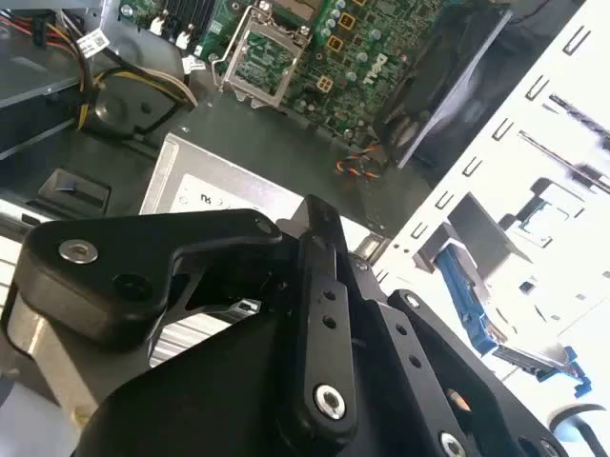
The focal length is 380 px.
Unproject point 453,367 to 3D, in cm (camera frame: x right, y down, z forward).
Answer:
(3.8, 3.6, 9.5)

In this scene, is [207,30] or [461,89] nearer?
[461,89]

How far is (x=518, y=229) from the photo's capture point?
391 mm

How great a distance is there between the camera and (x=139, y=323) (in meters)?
0.066

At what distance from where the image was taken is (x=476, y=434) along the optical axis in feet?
0.267

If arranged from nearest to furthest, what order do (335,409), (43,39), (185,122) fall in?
(335,409) → (185,122) → (43,39)

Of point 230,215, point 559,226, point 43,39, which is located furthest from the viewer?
point 559,226

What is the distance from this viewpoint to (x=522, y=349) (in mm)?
291

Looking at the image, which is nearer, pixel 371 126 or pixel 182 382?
pixel 182 382

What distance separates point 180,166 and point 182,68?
15.9 cm

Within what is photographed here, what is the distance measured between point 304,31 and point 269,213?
167mm

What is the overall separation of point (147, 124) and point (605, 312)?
58.3 cm

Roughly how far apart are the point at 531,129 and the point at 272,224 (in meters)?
0.326

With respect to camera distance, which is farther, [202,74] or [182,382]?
[202,74]

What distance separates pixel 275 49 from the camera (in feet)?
1.010

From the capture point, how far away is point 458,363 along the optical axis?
0.308 ft

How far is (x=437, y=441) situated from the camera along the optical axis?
0.203ft

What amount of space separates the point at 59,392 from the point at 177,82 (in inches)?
12.02

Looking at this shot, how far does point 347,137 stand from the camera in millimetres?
347

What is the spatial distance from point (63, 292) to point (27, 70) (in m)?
0.268

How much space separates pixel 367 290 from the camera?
0.355 feet

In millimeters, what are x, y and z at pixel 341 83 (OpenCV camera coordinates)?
(32, -123, 320)

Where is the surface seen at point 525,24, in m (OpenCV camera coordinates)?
(0.119, -0.110, 0.201)
